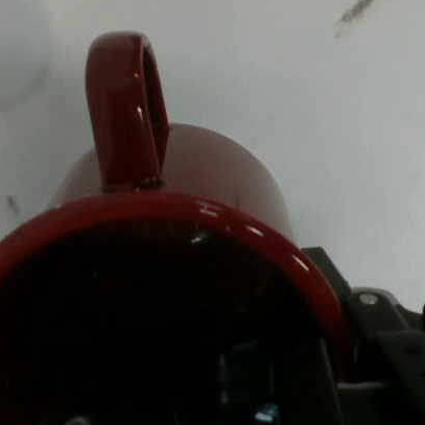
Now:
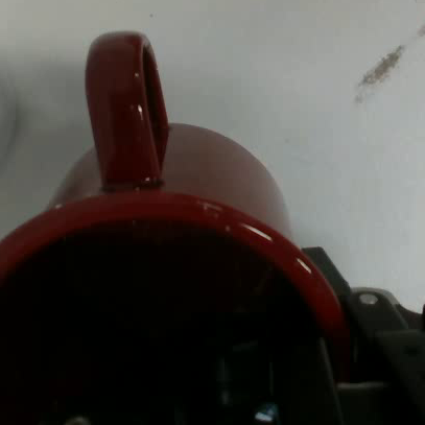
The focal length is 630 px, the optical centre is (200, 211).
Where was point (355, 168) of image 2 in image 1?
[333, 95]
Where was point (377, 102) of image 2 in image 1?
[353, 38]
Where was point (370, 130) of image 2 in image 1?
[346, 62]
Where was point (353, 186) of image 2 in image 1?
[330, 111]
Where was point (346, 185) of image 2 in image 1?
[324, 110]
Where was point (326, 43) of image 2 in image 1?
out of view
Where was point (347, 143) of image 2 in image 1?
[326, 73]
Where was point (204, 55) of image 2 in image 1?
out of view
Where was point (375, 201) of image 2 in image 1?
[349, 124]
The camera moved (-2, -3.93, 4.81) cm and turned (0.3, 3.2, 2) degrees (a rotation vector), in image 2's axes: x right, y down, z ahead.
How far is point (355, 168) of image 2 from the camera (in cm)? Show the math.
In image 1: (333, 95)
Lens distortion: small
Corrected for the turn = (333, 95) rotated by (-0.3, -3.2, -2) degrees = (293, 96)
Parallax in y = 96 - 168 = -72 px
Pixels from centre = 96 - 211 = -115 px
Depth = (focal length * move down - pixels from centre * move ahead) / parallax = (630 * (-3.93) - (-115) * 4.81) / (-72) = (-2475.9 - (-553.15)) / (-72) = -1922.75 / (-72) = 26.7 cm
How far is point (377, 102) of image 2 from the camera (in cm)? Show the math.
In image 1: (353, 38)
Lens distortion: small
Corrected for the turn = (353, 38) rotated by (-0.3, -3.2, -2) degrees = (310, 39)
Parallax in x = 310 - 377 = -67 px
Pixels from centre = 310 - 200 = 110 px
Depth = (focal length * move right - pixels from centre * move ahead) / parallax = (630 * (-2) - 110 * 4.81) / (-67) = (-1260 - 529.1) / (-67) = -1789.1 / (-67) = 26.7 cm
